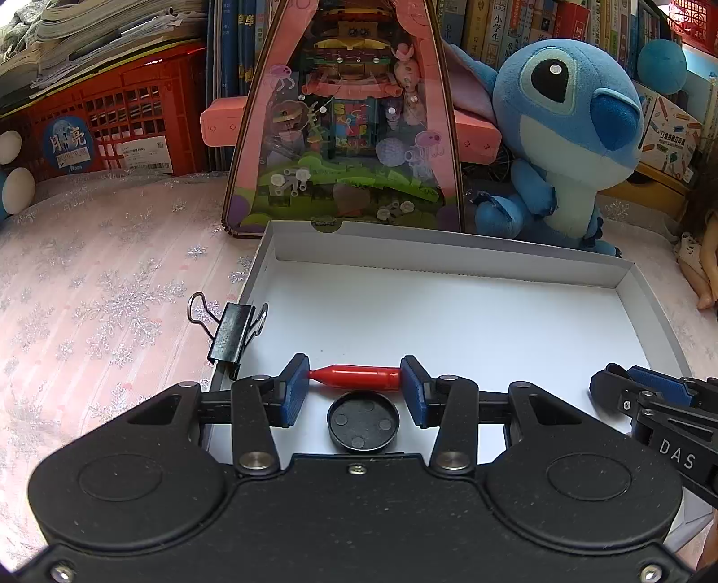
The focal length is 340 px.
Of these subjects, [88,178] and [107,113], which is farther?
[88,178]

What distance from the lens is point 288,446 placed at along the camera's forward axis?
144 mm

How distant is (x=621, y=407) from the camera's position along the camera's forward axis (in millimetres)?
143

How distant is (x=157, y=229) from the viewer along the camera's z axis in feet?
0.788

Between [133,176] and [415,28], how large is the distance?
301mm

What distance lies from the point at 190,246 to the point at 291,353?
0.122m

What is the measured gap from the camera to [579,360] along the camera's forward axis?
189 mm

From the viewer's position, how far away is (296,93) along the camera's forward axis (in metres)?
0.189

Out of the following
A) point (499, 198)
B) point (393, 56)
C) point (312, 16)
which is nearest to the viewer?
point (312, 16)

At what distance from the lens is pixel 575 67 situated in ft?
0.518

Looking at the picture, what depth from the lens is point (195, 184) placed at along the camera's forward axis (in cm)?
28.4

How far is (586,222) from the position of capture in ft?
0.751

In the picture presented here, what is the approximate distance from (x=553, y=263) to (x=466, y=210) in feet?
0.263

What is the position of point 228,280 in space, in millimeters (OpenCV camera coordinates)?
(-86, -1, 213)

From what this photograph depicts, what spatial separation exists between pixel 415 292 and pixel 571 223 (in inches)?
5.74

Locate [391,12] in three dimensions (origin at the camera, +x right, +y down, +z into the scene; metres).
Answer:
(0.020, -0.152, 0.143)

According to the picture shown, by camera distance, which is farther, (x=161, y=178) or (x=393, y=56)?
(x=161, y=178)

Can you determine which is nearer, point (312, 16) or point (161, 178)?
point (312, 16)

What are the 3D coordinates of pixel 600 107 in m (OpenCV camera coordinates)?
(0.166, -0.119, 0.159)

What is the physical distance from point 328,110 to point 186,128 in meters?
0.164

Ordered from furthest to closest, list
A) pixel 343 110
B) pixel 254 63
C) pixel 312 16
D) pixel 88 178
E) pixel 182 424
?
pixel 88 178 > pixel 254 63 > pixel 343 110 > pixel 312 16 > pixel 182 424

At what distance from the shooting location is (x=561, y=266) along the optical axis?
0.226 meters

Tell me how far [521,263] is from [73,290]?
1.122ft
